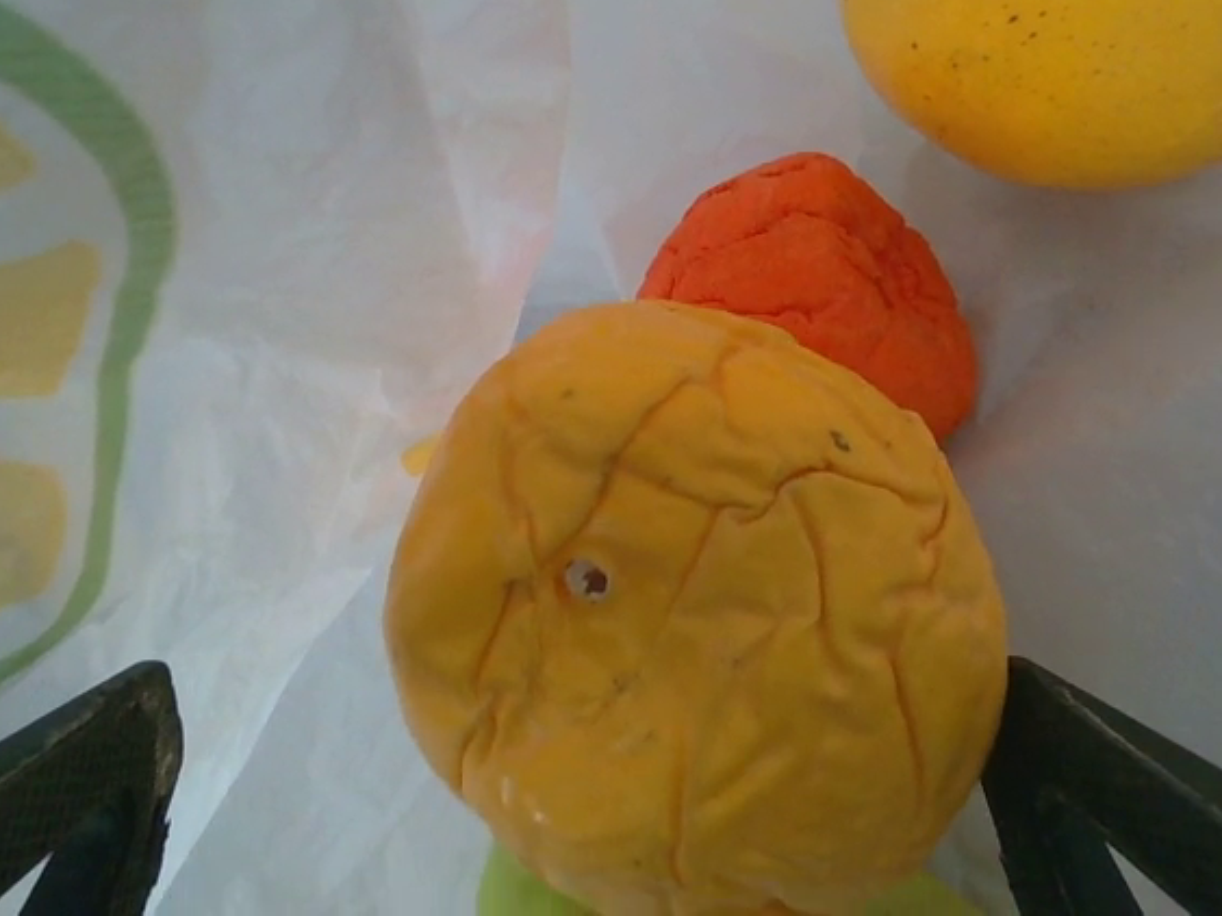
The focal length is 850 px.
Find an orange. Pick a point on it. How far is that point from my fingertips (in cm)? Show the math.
Where the fingertips would meet: pixel (579, 706), depth ≈ 9.5 cm
Orange: pixel (693, 613), depth ≈ 8.3 cm
Forward = object depth − fingertip depth = 8.3 − 9.5 = -1.2 cm
Right of the fingertips ≈ 1.1 cm
Down from the fingertips ≈ -1.3 cm
Distance = √(forward² + right² + down²) = √((-1.2)² + 1.1² + (-1.3)²) = 2.1 cm
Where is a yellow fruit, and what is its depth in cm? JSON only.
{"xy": [1040, 5], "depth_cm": 10.7}
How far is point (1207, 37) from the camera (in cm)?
10.1
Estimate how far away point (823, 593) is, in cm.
8.1
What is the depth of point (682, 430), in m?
0.085
